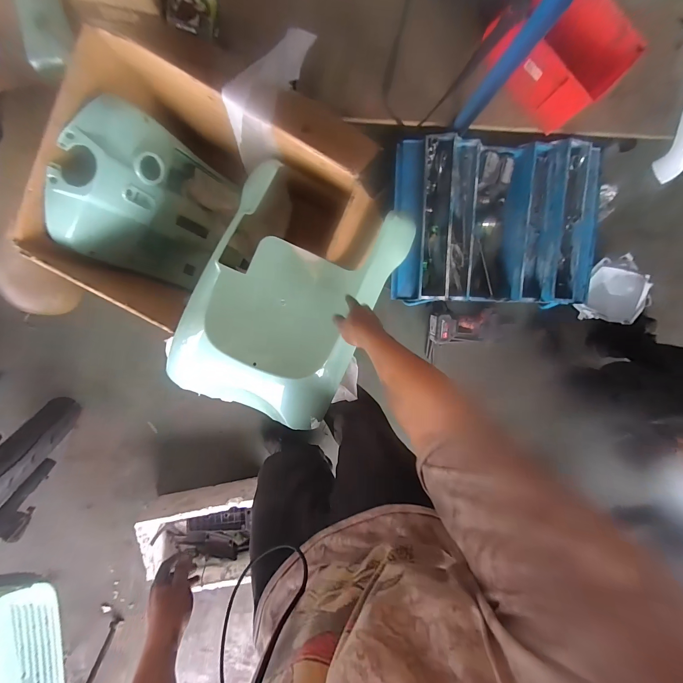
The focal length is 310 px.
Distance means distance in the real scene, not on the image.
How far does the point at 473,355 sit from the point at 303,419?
1.00m

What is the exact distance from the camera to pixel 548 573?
171 millimetres

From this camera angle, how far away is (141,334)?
3.761 ft

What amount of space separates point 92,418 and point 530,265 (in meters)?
1.74

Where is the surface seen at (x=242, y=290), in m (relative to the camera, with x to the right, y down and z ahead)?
(-0.218, -0.113, 0.689)

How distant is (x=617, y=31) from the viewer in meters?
0.80

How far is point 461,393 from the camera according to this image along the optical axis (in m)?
1.62

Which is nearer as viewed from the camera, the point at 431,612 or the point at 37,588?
the point at 431,612

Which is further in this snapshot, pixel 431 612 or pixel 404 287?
pixel 404 287

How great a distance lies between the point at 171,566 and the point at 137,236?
75.8 cm

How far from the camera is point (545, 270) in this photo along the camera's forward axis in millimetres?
1045

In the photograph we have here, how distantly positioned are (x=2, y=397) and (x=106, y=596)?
88.8 cm

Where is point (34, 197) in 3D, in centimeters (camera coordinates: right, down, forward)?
(-65.5, -30.7, 66.5)

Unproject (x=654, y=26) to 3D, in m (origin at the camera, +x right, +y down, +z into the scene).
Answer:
(0.921, -0.925, 0.917)

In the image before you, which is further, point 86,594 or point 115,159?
point 86,594

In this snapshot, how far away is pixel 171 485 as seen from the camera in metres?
1.27

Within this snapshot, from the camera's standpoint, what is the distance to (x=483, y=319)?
1.16 meters

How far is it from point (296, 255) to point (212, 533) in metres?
1.14

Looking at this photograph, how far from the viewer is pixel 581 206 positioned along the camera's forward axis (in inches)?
39.43

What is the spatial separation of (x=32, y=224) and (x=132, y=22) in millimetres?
663

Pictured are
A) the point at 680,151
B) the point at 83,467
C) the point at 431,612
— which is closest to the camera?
the point at 431,612

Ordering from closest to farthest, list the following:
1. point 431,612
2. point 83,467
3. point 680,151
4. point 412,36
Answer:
point 431,612
point 412,36
point 680,151
point 83,467

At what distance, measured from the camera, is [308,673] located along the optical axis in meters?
0.23
